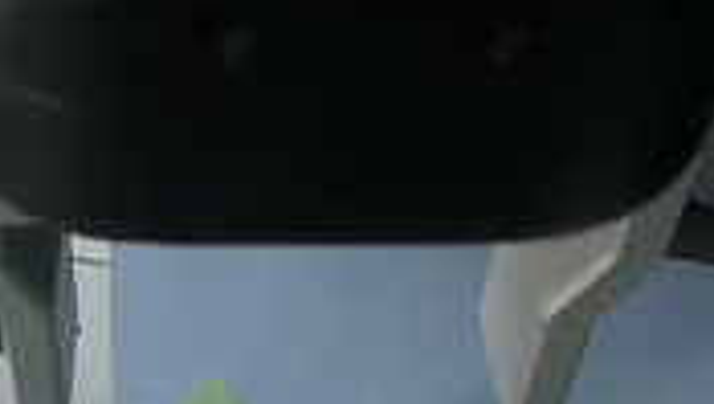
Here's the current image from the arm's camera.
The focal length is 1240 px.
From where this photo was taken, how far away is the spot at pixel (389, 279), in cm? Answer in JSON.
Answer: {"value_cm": 110.3}
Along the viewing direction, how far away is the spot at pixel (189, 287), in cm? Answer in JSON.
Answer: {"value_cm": 102.4}
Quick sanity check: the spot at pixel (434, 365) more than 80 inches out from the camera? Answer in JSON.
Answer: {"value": false}
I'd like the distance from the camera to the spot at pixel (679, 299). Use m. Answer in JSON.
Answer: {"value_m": 1.186}
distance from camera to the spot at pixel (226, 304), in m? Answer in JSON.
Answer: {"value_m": 1.016}
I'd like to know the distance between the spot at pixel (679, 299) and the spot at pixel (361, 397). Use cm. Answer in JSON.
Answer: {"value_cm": 37.5}
